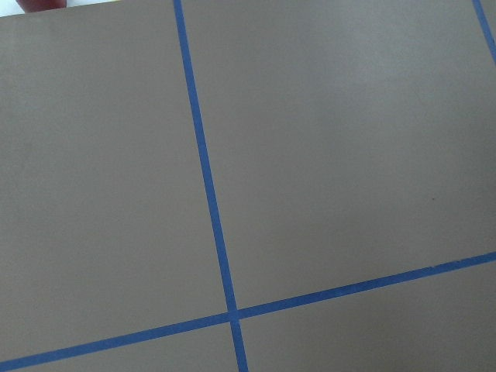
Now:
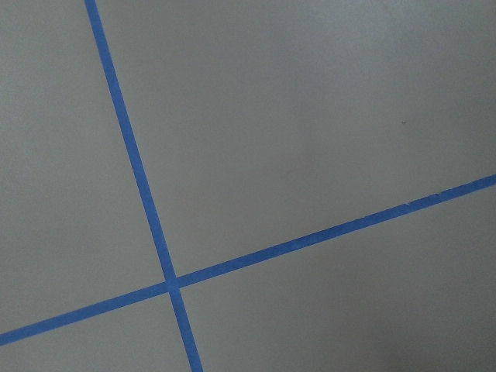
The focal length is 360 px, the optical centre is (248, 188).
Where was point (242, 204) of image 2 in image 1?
[302, 246]
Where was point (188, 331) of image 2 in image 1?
[246, 359]
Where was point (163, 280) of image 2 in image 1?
[226, 311]
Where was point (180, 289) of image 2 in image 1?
[240, 320]
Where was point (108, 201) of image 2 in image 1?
[181, 235]
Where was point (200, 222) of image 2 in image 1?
[262, 260]
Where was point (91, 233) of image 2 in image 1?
[165, 262]
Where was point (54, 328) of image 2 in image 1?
[130, 343]
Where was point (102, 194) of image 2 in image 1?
[177, 227]
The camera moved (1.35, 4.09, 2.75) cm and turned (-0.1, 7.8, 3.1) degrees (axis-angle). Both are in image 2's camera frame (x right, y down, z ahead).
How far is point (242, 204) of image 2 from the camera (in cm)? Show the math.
In image 1: (302, 246)
Lens distortion: small
With the camera's turn undone = (302, 246) rotated by (0.1, -7.8, -3.1) degrees = (256, 243)
Disparity in y = 243 - 204 = 39 px
Pixels from centre = 243 - 188 = 55 px
Depth = (focal length * move down - pixels from centre * move ahead) / disparity = (360 * 4.09 - 55 * 2.75) / 39 = (1472.4 - 151.25) / 39 = 1321.15 / 39 = 33.9 cm
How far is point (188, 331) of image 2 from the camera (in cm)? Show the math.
In image 1: (246, 359)
Lens distortion: small
With the camera's turn undone = (246, 359) rotated by (0.1, -7.8, -3.1) degrees = (206, 361)
Disparity in y = 361 - 331 = 30 px
Pixels from centre = 361 - 188 = 173 px
Depth = (focal length * move down - pixels from centre * move ahead) / disparity = (360 * 4.09 - 173 * 2.75) / 30 = (1472.4 - 475.75) / 30 = 996.65 / 30 = 33.2 cm
